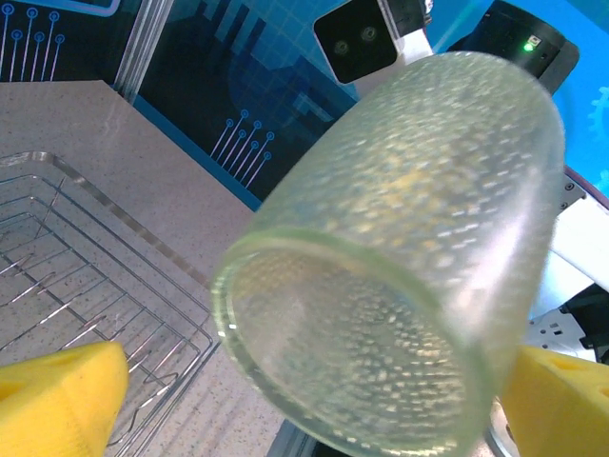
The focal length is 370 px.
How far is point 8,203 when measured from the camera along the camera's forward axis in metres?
0.475

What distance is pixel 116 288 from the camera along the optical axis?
0.481m

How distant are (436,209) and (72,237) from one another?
1.789 feet

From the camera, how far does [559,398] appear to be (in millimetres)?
71

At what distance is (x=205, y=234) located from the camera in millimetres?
649

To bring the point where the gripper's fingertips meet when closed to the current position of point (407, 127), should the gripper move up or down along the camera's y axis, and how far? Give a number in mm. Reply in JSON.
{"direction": "up", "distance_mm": 57}

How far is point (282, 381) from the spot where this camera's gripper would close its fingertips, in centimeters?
1.0

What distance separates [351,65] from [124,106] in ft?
2.332

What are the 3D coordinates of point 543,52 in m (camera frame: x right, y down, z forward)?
(0.155, -0.113, 0.237)

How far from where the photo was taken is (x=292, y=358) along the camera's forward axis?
3.84 inches

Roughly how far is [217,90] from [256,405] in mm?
617

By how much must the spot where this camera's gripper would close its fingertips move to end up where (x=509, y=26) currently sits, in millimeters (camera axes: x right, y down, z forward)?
(131, -165, 144)

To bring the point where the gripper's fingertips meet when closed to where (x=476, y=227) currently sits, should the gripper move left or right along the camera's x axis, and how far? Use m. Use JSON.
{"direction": "right", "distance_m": 0.031}

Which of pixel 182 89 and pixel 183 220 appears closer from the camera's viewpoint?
pixel 183 220

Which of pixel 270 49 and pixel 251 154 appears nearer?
pixel 270 49

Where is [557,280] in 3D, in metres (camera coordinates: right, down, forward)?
(0.252, 0.052, 0.366)

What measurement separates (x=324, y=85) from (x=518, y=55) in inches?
19.62

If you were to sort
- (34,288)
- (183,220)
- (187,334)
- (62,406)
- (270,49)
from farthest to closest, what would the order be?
(270,49) → (183,220) → (187,334) → (34,288) → (62,406)

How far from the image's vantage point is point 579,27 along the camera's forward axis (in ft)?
1.760

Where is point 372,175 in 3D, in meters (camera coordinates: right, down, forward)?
(0.014, -0.010, 0.074)

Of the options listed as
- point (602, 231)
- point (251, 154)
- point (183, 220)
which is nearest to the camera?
point (602, 231)

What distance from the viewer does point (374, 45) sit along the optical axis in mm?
208

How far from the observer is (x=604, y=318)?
0.394m

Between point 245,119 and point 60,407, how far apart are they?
766 millimetres

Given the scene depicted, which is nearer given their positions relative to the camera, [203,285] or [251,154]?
[203,285]

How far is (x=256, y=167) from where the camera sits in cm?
81.6

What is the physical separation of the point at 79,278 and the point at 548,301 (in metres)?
0.549
